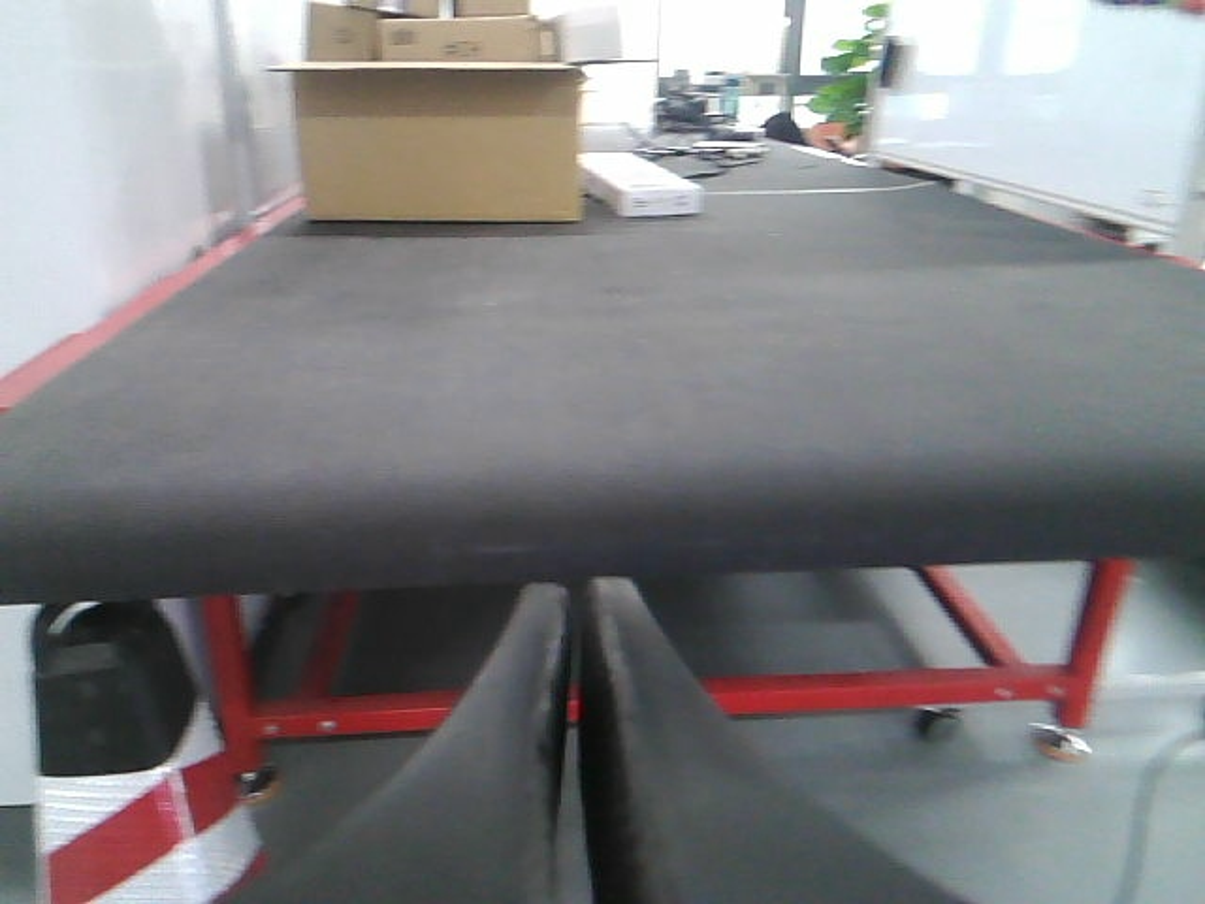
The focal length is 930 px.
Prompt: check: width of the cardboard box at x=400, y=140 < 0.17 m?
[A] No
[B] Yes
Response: [A] No

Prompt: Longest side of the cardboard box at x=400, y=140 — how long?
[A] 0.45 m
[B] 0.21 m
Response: [A] 0.45 m

